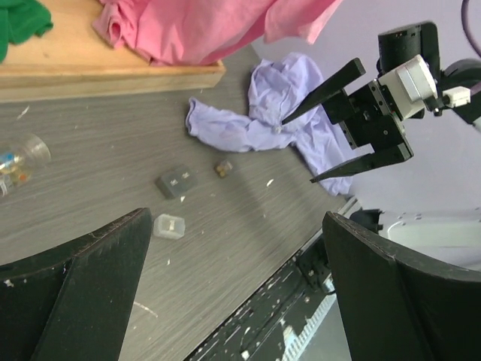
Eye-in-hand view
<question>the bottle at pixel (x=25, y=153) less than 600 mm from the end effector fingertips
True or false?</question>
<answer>True.</answer>
